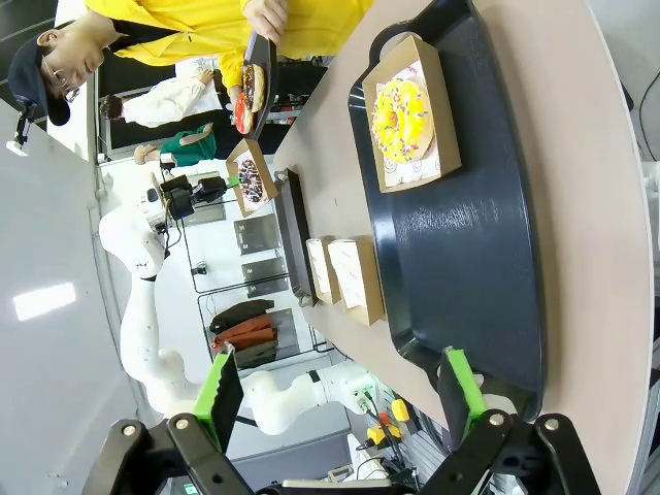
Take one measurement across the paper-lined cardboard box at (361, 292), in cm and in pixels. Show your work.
Actual span: about 15.0 cm
Endpoints: (348, 239), (370, 325)
Span in pixels = sqrt((370 - 348)^2 + (325 - 239)^2) = 89 px
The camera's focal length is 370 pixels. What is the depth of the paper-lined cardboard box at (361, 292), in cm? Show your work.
Distance from the camera = focal length * actual span / span in pixels = 370 * 15.0 / 89 = 62.4 cm
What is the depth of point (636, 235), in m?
0.185
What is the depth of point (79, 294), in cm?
299.6
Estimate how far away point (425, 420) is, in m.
0.839
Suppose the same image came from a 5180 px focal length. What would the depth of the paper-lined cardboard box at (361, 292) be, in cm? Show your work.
Distance from the camera = focal length * actual span / span in pixels = 5180 * 15.0 / 89 = 873.0 cm
